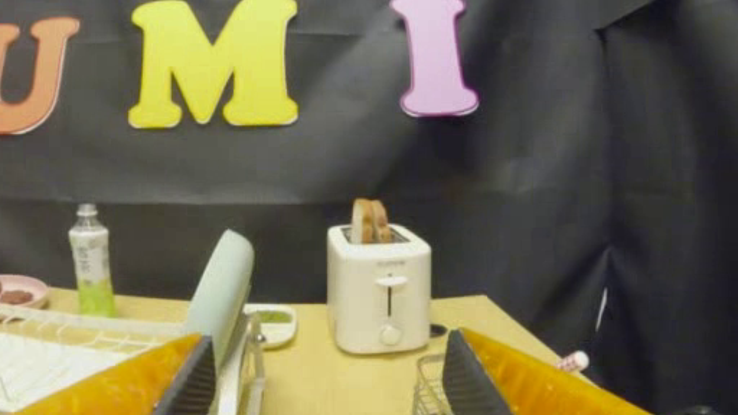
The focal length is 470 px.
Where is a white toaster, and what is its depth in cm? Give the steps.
Location: (374, 271)
Edge pixels: (327, 289), (430, 289)
Apparent span = 430 - 327 = 103 px
Physical span ≈ 12.8 cm
Distance from the camera = focal length × physical span / apparent span = 470 × 12.8 / 103 = 58.4 cm
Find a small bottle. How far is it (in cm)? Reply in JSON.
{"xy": [85, 235], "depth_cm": 58.7}
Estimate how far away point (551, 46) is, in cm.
95.3
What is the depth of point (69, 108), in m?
0.854
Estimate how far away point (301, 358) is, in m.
0.538
